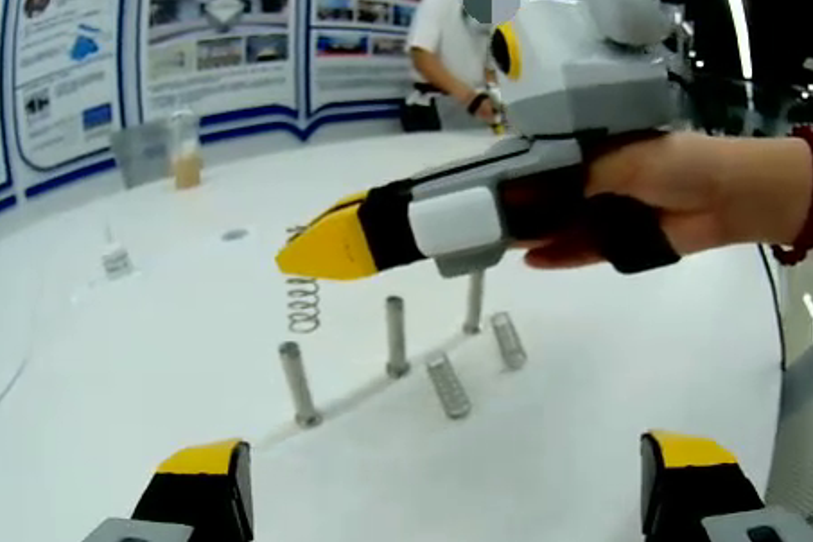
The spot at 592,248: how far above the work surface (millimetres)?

114 mm

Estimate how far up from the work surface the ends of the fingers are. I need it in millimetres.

79 mm

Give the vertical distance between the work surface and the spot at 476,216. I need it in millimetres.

140 mm

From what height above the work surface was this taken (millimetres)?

184 mm

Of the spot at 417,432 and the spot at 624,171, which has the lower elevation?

the spot at 417,432

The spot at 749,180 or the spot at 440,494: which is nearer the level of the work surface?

the spot at 440,494

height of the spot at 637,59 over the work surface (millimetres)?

204 mm

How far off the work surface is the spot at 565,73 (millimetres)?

192 mm

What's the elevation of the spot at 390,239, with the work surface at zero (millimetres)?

127 mm

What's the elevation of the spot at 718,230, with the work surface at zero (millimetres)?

139 mm

